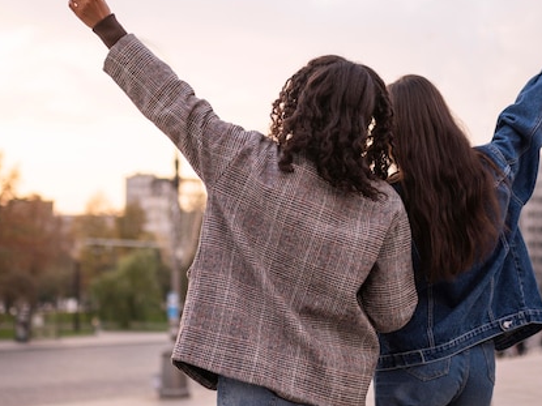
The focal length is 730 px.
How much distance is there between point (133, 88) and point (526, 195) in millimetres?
1334

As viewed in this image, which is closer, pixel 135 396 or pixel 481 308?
pixel 481 308

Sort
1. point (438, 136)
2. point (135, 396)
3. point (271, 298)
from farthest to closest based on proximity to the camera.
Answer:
1. point (135, 396)
2. point (438, 136)
3. point (271, 298)

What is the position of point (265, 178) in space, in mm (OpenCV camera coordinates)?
(-12, -60, 1757)

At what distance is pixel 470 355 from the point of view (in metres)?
2.17

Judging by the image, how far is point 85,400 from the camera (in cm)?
1646

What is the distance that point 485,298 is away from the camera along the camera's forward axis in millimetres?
2240

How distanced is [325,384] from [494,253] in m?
0.81

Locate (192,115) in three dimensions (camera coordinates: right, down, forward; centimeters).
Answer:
(-19, -22, 180)

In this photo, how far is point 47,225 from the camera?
159 feet

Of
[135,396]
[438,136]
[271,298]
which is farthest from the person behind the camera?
[135,396]

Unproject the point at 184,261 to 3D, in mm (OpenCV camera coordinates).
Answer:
(-7116, 4869, 60759)

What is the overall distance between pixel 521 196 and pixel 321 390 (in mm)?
1050

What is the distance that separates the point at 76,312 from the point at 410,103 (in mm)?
44358

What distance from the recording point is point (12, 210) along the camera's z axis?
42.1 meters

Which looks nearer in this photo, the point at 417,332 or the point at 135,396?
the point at 417,332

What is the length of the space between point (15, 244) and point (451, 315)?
139 feet

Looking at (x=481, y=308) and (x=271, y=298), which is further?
(x=481, y=308)

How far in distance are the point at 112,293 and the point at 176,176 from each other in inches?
1436

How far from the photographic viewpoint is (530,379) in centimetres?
1096

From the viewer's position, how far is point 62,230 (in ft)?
166

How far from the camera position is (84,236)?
73.9 metres

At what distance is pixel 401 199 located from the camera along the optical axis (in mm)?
2053
